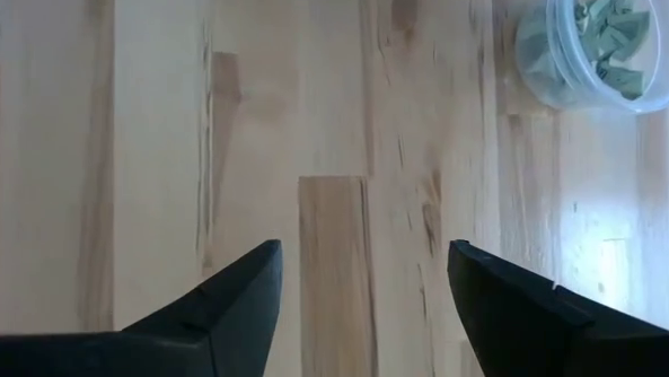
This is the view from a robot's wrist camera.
### How far is pixel x=471, y=371 from me, looking through this camera? Round it.
Roughly 9 inches.

### So how far away from us is pixel x=493, y=373 in this picture? Round it.
Roughly 3 inches.

### What distance separates pixel x=402, y=359 from the camera? Round it.
Roughly 8 inches.

